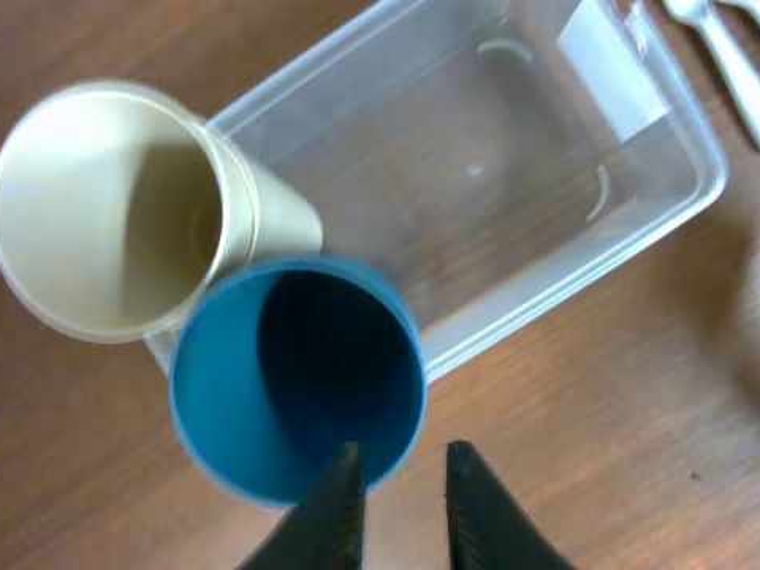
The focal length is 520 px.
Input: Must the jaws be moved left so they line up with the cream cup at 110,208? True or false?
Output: true
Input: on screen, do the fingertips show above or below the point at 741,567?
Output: In the shot, the fingertips are above the point at 741,567.
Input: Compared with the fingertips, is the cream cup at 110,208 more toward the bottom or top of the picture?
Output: The cream cup at 110,208 is nearer the top of the picture than the fingertips.
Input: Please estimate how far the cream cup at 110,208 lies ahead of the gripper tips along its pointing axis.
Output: 143 mm ahead.
